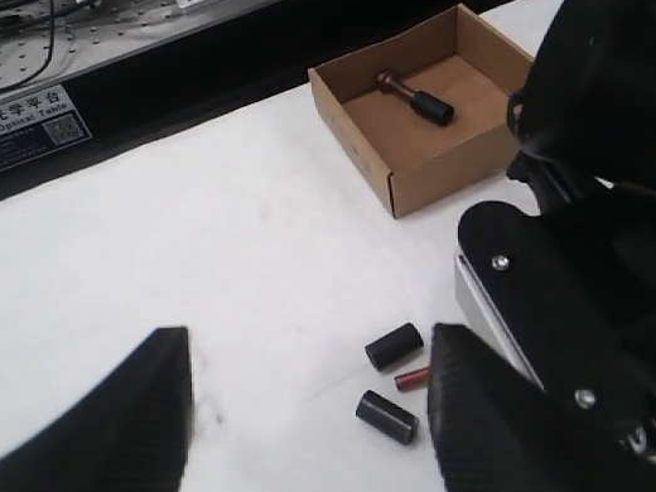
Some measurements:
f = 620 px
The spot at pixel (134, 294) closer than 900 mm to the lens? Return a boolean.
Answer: true
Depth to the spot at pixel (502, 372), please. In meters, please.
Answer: That's 0.098 m.
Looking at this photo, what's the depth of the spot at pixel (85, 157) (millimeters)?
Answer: It's about 571 mm away.
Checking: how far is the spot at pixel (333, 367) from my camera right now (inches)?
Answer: Depth: 15.7 in.
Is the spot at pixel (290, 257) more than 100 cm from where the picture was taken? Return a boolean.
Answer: false
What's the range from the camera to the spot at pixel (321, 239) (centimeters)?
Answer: It's about 46.3 cm away.
